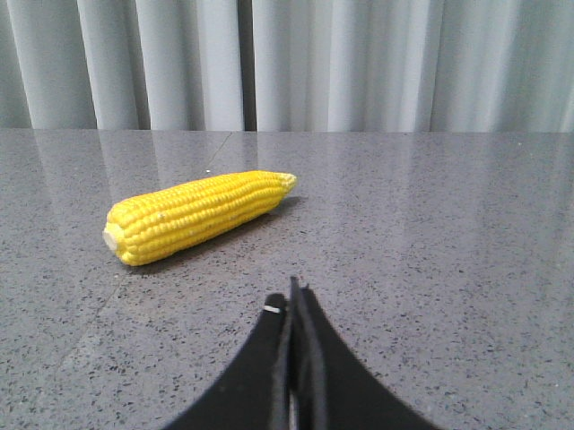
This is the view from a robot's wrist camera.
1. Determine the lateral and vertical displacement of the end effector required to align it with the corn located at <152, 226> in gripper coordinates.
Left by 95 millimeters / down by 50 millimeters.
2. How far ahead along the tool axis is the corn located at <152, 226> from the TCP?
182 millimeters.
